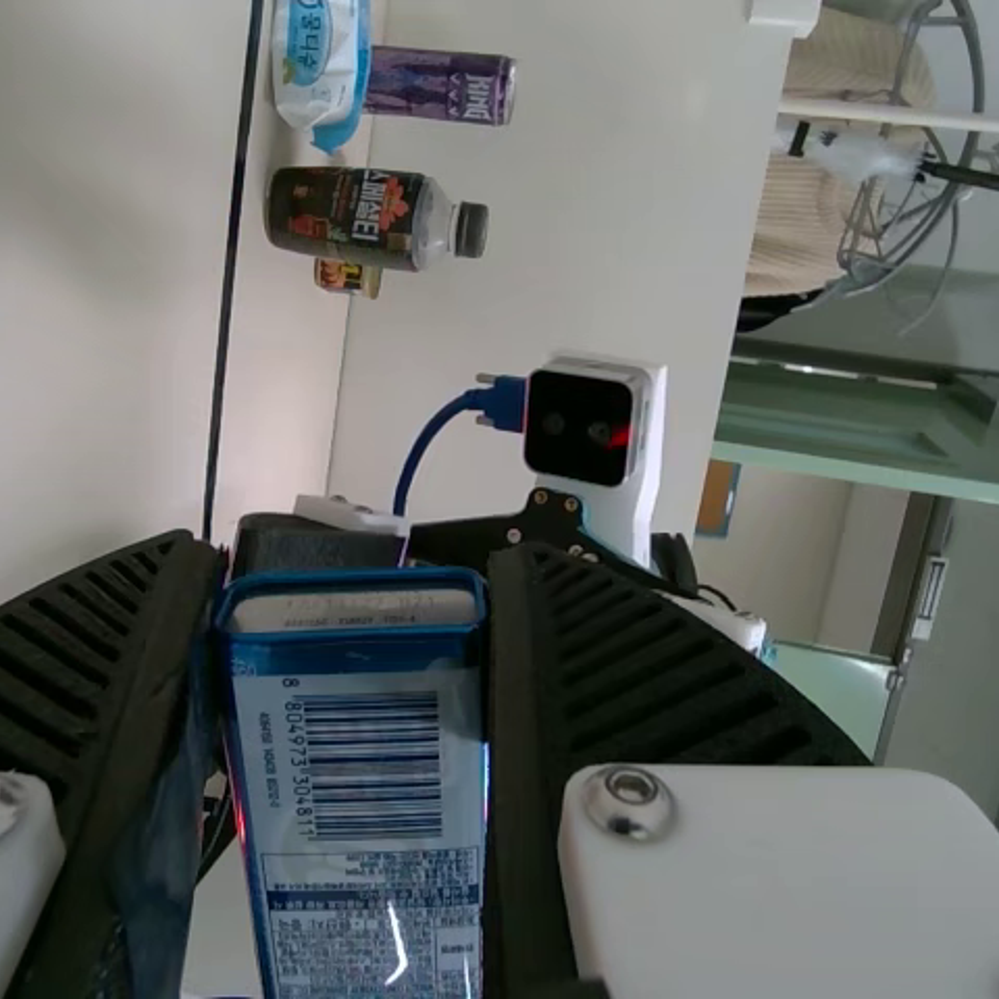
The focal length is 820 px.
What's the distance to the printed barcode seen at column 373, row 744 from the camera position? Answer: Approx. 11.2 centimetres
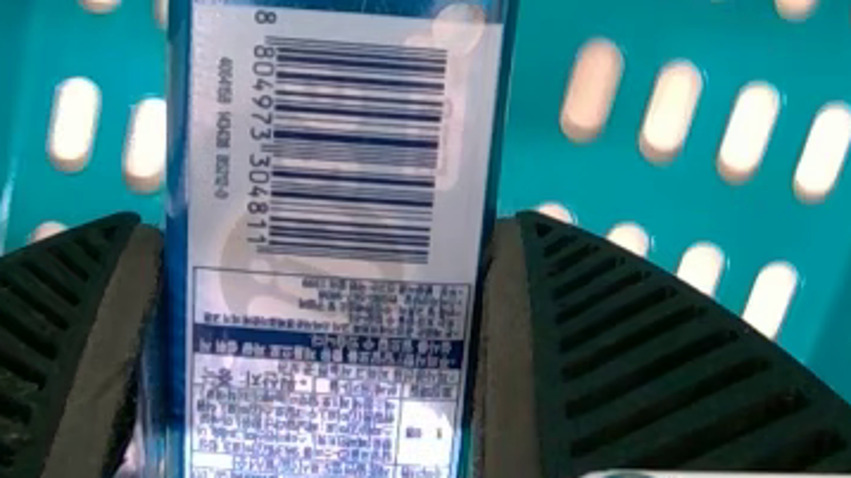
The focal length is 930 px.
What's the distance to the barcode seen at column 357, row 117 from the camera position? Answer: Approx. 10.9 centimetres
